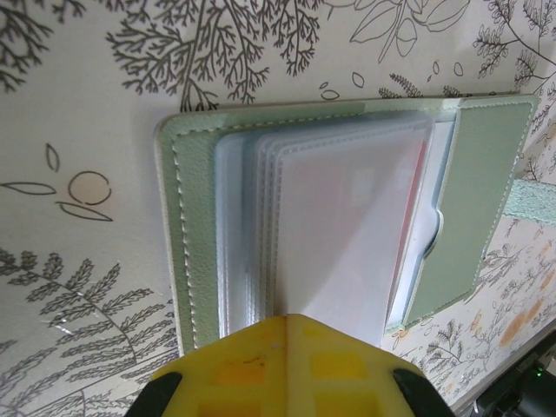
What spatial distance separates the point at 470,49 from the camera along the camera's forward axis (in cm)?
11.5

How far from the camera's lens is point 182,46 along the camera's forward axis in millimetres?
66

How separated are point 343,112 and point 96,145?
0.199 feet

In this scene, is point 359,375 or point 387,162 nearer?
point 359,375

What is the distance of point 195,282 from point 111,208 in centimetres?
2.7

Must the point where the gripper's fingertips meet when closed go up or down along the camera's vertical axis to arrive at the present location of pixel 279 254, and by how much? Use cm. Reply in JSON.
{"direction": "up", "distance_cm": 2.3}

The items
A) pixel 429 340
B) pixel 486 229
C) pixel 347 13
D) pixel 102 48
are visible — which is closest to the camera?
pixel 102 48

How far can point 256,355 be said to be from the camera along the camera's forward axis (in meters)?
0.071

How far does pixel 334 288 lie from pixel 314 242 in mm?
21

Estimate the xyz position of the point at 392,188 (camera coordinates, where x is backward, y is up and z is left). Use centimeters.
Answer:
(-9.9, 0.6, -3.3)

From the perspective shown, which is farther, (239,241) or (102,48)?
(239,241)

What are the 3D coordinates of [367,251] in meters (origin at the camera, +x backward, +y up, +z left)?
(-0.103, -0.013, -0.027)

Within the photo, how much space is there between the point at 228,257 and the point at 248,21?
54 millimetres

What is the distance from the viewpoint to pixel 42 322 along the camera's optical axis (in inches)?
2.81

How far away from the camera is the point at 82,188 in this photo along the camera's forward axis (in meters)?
0.066

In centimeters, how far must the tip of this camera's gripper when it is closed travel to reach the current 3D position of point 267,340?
1.9

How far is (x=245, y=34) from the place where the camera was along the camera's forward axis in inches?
2.81

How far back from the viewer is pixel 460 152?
124 mm

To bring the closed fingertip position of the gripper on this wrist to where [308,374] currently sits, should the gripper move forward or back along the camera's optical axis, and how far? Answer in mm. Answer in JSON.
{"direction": "back", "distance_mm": 31}

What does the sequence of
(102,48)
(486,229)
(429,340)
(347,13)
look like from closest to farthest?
(102,48), (347,13), (486,229), (429,340)

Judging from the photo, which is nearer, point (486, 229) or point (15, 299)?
point (15, 299)

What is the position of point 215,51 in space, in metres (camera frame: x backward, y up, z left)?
(-0.070, 0.032, 0.013)

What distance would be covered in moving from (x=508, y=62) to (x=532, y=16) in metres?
0.018

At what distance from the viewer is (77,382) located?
82mm

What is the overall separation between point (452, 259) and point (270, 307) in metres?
0.104

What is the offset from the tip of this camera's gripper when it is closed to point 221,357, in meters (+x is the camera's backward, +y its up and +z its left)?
(0.023, 0.003, 0.014)

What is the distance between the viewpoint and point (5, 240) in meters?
0.062
